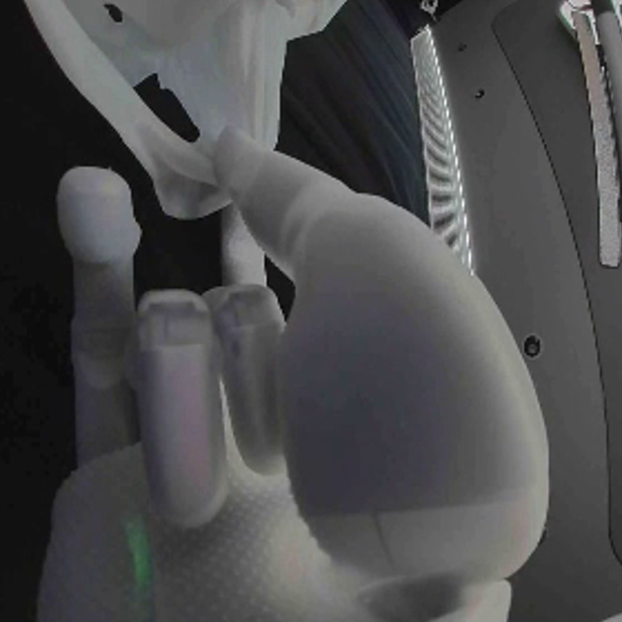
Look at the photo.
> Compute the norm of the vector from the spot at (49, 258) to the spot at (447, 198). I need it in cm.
Approximately 168.3cm.
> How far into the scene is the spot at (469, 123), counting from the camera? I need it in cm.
About 158.3cm from the camera.
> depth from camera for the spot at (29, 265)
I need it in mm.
Approximately 327mm.
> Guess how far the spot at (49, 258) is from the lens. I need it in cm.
The spot at (49, 258) sits about 35.1cm away.
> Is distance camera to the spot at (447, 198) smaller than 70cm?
No.
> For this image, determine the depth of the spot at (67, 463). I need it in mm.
The spot at (67, 463) sits about 345mm away.
